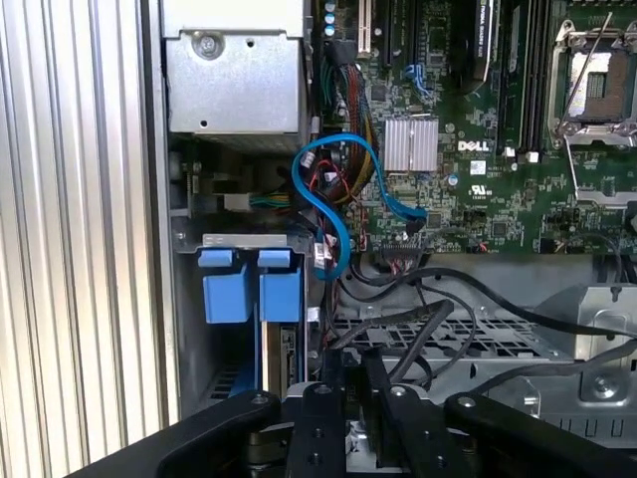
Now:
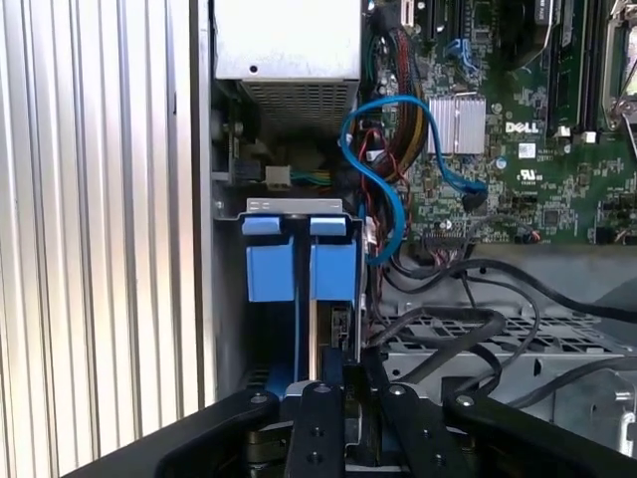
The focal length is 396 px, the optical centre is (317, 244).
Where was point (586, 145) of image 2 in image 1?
[531, 163]
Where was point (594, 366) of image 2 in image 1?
[517, 372]
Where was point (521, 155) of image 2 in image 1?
[472, 172]
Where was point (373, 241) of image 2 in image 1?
[329, 257]
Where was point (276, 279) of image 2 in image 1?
[230, 303]
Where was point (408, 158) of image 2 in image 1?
[360, 182]
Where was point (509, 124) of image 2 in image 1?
[461, 143]
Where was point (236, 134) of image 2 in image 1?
[194, 173]
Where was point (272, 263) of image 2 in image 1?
[226, 290]
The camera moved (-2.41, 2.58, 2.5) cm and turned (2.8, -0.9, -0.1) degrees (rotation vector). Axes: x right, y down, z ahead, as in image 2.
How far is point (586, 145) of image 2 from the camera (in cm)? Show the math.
Match in image 1: (531, 163)
Lens distortion: small
Without the rotation = (531, 163) rotated by (-2.8, 0.9, 0.1) degrees = (537, 183)
Shift in x = 537 - 586 = -49 px
Pixels from centre = 537 - 317 = 220 px
Depth = (focal length * move right - pixels from centre * move ahead) / shift = (396 * (-2.41) - 220 * 2.5) / (-49) = (-954.36 - 550) / (-49) = -1504.36 / (-49) = 30.7 cm
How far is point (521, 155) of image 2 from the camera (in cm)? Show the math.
Match in image 1: (472, 172)
Lens distortion: small
Without the rotation = (472, 172) rotated by (-2.8, 0.9, 0.1) degrees = (478, 192)
Shift in x = 478 - 521 = -43 px
Pixels from centre = 478 - 317 = 161 px
Depth = (focal length * move right - pixels from centre * move ahead) / shift = (396 * (-2.41) - 161 * 2.5) / (-43) = (-954.36 - 402.5) / (-43) = -1356.86 / (-43) = 31.6 cm
